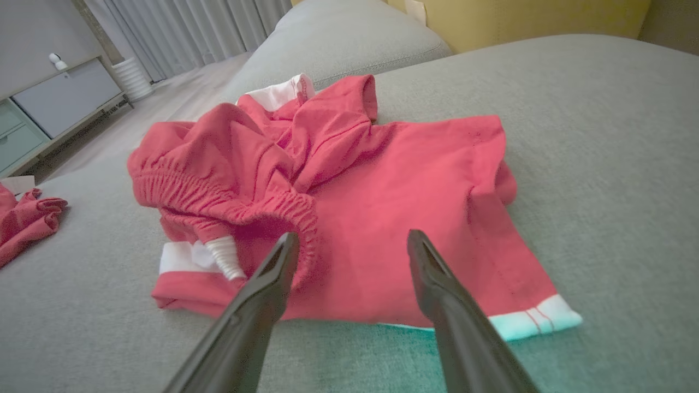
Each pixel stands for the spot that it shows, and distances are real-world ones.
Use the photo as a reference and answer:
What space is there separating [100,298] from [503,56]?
1.456ft

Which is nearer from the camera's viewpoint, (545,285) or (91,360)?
(545,285)

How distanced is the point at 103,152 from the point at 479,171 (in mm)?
2422

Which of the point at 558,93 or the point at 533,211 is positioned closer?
the point at 533,211

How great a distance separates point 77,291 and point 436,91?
0.344 metres

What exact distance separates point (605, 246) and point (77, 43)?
393.8 centimetres

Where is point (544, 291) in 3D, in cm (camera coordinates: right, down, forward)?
(8.3, 3.2, 11.3)

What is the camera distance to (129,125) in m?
2.086

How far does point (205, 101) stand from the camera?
2013 millimetres

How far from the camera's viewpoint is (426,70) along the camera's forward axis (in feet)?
1.061

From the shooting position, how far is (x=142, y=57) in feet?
10.356

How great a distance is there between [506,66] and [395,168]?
0.215 m

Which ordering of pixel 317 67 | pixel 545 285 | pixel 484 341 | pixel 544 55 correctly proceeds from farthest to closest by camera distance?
pixel 317 67 > pixel 544 55 > pixel 545 285 > pixel 484 341

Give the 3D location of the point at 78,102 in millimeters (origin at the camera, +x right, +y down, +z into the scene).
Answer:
(-2111, -903, 1990)

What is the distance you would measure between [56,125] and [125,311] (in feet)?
8.631

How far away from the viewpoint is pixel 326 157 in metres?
0.177

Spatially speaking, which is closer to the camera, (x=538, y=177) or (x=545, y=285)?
(x=545, y=285)

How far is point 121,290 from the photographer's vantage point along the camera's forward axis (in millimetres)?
176

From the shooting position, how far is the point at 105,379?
13.9 centimetres

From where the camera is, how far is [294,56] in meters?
0.631

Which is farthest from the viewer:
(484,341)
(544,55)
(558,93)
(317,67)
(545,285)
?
(317,67)

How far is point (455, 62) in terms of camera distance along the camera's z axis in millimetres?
323

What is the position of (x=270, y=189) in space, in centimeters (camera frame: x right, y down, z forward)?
(-4.1, -1.5, 13.8)
